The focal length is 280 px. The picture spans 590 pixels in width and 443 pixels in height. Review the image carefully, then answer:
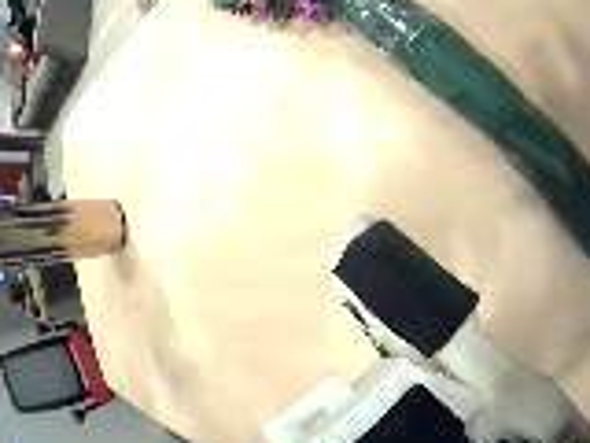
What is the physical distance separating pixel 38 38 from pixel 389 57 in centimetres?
283.5

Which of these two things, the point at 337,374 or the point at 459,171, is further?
the point at 337,374

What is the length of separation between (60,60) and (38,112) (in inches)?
34.61

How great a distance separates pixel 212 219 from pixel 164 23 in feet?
1.01

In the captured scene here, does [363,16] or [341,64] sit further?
[341,64]

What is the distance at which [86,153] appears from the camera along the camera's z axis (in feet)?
1.65

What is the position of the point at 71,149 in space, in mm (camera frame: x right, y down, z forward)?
(-568, -163, 558)

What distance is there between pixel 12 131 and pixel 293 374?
13.811 ft

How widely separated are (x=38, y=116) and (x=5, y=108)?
0.74 m

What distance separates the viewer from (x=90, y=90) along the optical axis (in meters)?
0.48

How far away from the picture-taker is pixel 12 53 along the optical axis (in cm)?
162.5

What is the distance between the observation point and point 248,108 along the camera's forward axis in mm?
269

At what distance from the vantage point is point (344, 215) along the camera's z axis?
238 millimetres

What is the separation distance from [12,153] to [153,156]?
4.08 metres

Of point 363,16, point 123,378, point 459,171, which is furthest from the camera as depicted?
point 123,378

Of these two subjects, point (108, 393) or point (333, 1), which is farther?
point (108, 393)

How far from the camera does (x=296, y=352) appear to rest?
28.4cm

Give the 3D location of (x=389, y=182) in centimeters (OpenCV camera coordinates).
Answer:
(7.4, -2.8, 21.6)

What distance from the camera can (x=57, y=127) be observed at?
235.1 cm

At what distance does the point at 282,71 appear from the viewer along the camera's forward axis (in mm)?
243

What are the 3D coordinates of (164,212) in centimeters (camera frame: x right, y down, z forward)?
(-18.2, -0.8, 36.7)

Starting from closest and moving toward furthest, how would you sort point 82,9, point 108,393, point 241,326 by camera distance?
1. point 241,326
2. point 108,393
3. point 82,9

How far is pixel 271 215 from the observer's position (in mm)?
275
